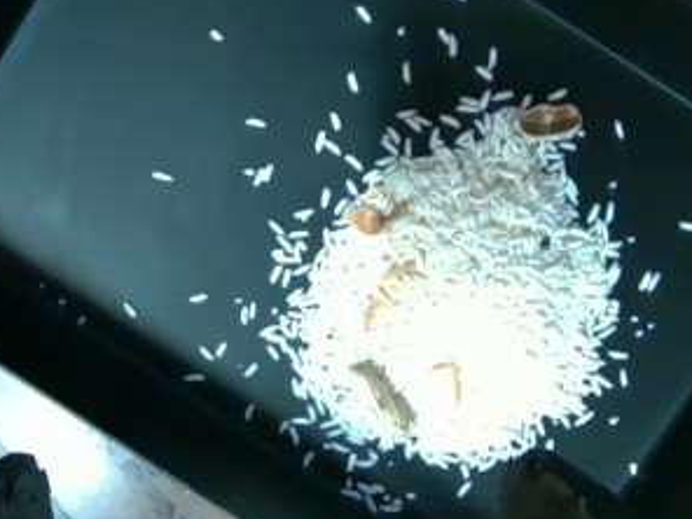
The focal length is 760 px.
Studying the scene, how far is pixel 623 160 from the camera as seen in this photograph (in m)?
0.249

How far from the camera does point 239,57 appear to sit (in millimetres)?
239

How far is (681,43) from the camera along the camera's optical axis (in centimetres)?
22.4

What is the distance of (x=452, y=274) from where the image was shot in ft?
0.808

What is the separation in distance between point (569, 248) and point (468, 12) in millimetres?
81

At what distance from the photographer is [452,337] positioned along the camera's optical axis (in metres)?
0.248

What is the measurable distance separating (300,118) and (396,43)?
0.038 m

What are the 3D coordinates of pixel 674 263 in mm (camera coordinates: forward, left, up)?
(253, -104, -1)

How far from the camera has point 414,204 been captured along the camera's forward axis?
0.245 metres

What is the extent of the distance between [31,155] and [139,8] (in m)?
0.060

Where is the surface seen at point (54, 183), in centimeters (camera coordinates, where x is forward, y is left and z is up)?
(24.2, 9.6, 2.5)

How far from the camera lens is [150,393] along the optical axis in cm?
24.6

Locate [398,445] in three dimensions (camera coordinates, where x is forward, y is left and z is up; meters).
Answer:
(0.256, -0.016, -0.061)

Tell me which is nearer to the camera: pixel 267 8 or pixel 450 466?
pixel 267 8

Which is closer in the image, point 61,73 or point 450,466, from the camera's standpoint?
point 61,73

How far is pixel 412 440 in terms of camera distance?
25.6 cm

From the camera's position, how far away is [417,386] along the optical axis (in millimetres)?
250

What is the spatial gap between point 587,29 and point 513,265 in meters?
0.077

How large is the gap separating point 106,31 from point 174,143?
0.139ft

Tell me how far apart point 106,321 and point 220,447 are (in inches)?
2.21
